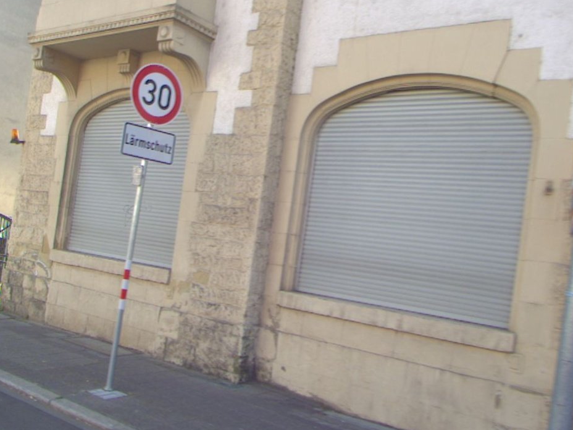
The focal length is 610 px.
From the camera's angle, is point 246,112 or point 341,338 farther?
point 246,112

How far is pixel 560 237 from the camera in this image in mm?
5594

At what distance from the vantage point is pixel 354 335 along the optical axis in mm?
6591

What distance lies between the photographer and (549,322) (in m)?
5.55

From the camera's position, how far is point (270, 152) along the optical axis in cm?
723

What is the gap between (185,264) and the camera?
25.4 feet

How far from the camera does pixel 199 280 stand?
24.8 ft

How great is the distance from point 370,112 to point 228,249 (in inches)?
89.8

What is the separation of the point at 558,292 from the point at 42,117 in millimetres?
8170

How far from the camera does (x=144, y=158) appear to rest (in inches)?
240

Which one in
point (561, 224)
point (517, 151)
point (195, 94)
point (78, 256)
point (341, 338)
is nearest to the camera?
point (561, 224)

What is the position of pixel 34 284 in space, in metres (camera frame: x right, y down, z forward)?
(-4.07, 1.07, 9.57)

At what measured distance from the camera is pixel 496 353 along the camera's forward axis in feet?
18.9

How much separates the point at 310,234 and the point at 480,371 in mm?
2481

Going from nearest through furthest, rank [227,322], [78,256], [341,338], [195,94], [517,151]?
[517,151], [341,338], [227,322], [195,94], [78,256]

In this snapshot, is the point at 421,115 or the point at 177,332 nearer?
the point at 421,115

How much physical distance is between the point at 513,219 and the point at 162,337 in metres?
4.44

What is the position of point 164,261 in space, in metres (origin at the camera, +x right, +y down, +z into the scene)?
(-1.69, 0.61, 8.26)

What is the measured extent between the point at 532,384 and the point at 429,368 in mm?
950

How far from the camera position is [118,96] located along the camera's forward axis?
9068mm

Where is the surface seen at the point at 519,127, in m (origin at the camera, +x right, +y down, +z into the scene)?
(2.27, -0.82, 6.13)

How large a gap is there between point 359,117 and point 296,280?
198 centimetres

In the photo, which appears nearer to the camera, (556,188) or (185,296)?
(556,188)
